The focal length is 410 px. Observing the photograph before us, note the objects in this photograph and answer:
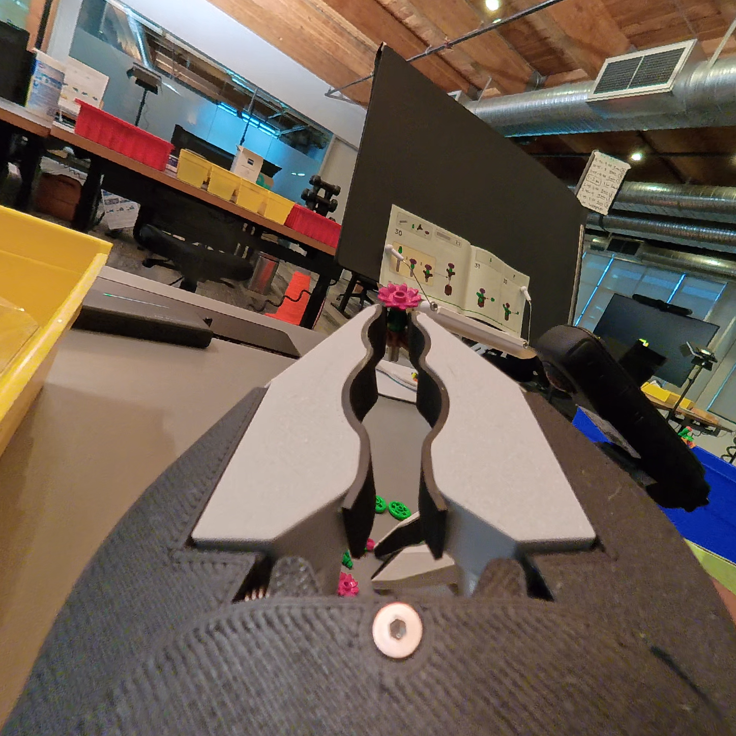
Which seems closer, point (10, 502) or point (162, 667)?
point (162, 667)

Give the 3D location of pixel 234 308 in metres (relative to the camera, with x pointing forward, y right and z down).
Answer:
(0.660, -0.201, -0.095)

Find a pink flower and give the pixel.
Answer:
[348,584]

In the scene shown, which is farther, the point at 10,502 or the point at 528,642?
the point at 10,502

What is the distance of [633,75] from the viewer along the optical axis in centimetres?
268.4

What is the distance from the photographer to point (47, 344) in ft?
0.46

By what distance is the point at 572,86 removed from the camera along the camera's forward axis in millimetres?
3257

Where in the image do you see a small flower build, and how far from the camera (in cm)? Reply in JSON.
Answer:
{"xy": [398, 297], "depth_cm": 13.4}

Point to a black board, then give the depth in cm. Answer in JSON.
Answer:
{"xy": [455, 180], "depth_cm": 54.0}

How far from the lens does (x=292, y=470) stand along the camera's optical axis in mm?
78

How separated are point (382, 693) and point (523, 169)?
0.71 m

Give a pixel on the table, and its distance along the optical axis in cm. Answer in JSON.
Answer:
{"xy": [138, 418], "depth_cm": 30.2}

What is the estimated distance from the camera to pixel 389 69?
0.48 metres

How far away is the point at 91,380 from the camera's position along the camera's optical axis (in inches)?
12.71

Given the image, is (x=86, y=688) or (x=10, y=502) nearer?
(x=86, y=688)

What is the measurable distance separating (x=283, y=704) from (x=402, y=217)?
505mm

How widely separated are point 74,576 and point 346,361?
6.50 inches

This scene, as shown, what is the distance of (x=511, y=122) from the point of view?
13.258 feet

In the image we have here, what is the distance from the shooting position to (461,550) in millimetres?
72

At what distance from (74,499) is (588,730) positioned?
0.25 m

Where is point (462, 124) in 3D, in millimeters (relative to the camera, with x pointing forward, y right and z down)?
(543, 135, -340)
